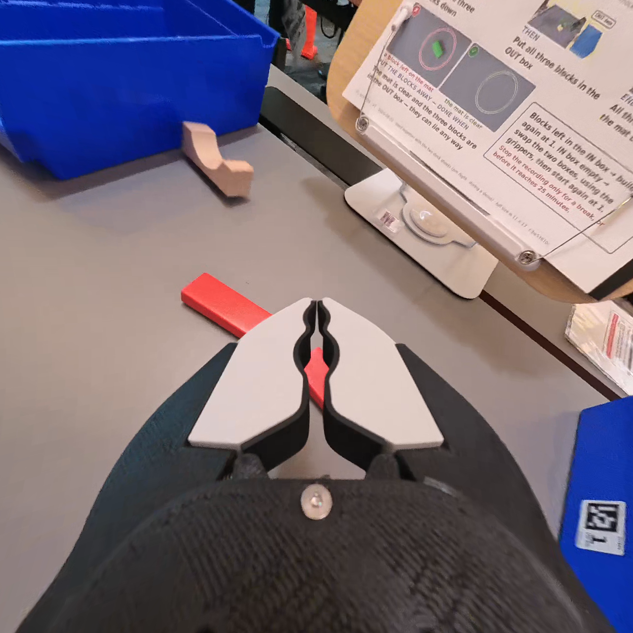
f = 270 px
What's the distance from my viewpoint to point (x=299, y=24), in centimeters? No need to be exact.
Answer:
200 centimeters
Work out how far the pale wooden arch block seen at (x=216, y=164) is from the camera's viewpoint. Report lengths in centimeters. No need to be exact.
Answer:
28 centimeters
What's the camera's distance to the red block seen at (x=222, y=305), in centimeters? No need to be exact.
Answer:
22 centimeters
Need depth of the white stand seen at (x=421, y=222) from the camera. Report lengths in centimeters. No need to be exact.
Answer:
37 centimeters
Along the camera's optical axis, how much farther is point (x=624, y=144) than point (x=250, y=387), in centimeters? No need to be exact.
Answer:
12 centimeters
